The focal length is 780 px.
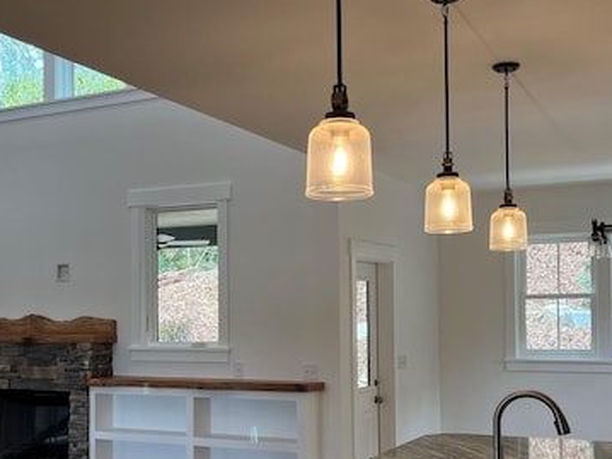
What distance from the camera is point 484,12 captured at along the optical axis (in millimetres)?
2812

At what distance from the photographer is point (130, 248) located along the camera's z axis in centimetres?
619

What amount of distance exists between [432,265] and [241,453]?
8.63ft

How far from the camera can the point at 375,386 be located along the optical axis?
6.12m

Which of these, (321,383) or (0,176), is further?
(0,176)

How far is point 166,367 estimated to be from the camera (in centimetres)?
594

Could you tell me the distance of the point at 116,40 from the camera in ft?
9.80

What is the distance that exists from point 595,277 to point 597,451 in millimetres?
3968

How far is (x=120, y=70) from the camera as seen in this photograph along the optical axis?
132 inches

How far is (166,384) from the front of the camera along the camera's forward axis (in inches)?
222

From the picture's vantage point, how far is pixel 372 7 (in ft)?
8.99

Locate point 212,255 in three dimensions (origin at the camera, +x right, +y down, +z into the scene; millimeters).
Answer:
(-728, 202, 6020)

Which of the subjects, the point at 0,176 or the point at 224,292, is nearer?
the point at 224,292

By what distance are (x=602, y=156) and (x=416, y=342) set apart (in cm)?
220

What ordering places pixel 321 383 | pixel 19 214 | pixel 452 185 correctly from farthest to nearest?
pixel 19 214 → pixel 321 383 → pixel 452 185

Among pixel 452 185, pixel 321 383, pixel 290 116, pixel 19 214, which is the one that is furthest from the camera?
pixel 19 214

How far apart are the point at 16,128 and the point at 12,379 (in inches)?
86.2

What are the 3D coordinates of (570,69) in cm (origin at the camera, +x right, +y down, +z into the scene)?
(115, -69, 347)

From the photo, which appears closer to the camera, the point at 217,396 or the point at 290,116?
the point at 290,116

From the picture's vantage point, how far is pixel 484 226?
7.20 metres

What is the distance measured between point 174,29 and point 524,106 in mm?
2017

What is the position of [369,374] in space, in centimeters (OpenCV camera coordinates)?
(50, 115, 607)

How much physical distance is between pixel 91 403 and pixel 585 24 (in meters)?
4.54
